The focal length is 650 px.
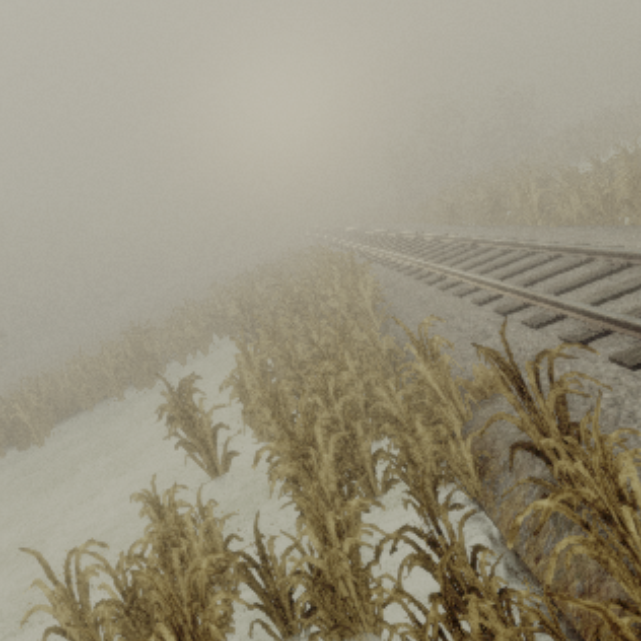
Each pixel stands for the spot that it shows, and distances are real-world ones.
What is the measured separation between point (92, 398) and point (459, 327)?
14311 millimetres

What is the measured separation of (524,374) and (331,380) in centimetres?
242

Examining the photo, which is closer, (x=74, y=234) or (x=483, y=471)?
(x=483, y=471)

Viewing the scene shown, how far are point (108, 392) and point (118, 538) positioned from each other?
42.1ft

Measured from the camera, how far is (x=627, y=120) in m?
35.0

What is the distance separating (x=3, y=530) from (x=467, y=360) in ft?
32.6

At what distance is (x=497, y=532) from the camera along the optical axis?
21.3ft

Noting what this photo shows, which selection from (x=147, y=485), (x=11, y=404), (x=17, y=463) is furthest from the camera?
(x=11, y=404)

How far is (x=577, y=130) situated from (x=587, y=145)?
87 cm

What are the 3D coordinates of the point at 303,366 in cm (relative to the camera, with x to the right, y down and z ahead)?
(-40, 81, 1201)

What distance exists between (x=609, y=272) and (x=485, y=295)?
2115 millimetres

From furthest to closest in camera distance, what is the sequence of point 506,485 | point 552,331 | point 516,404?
1. point 552,331
2. point 506,485
3. point 516,404

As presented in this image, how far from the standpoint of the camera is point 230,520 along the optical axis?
9607 millimetres

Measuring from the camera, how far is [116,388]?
20.7 meters

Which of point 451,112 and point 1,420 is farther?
point 451,112

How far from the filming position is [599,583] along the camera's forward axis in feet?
16.2

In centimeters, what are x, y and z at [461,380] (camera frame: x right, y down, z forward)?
(164, 71, 849)

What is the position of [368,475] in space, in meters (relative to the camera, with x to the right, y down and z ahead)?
(0.49, 1.81, 8.00)

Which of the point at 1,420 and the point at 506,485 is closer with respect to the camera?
the point at 506,485

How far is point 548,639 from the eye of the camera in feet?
17.1

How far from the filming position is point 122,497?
12174 millimetres

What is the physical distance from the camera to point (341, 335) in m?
12.3
